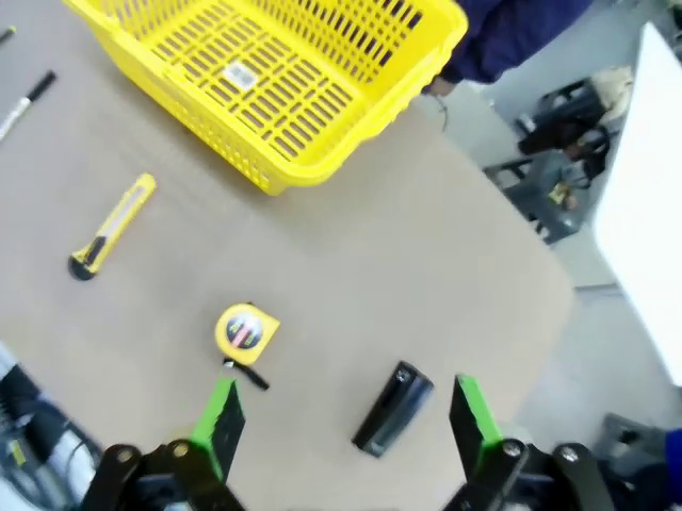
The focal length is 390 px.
Input: What is the distance between the camera and point x=325, y=445?
A. 92 cm
B. 43 cm
C. 29 cm
D. 63 cm
Output: B. 43 cm
Input: Which of these two is further from the camera: point x=581, y=73, point x=468, y=202?
A. point x=468, y=202
B. point x=581, y=73
Output: B. point x=581, y=73
Input: Between point x=137, y=278 and point x=468, y=202, how far is it?
A. 12 cm
B. 82 cm
C. 23 cm
D. 43 cm
Output: D. 43 cm
Input: Find the real distance, not the image one, between point x=325, y=445 and point x=411, y=359.
A. 15 cm
B. 27 cm
Output: A. 15 cm
Input: Report the depth value at point x=137, y=278.
A. 39 cm
B. 13 cm
C. 23 cm
Output: A. 39 cm
Input: How far is point x=283, y=86 from where the picture was taken?
A. 27 cm
B. 125 cm
C. 45 cm
D. 75 cm
Output: C. 45 cm
Input: How far off is point x=411, y=359 from whoever took this picture?
A. 22 cm
B. 47 cm
C. 15 cm
D. 32 cm
Output: B. 47 cm
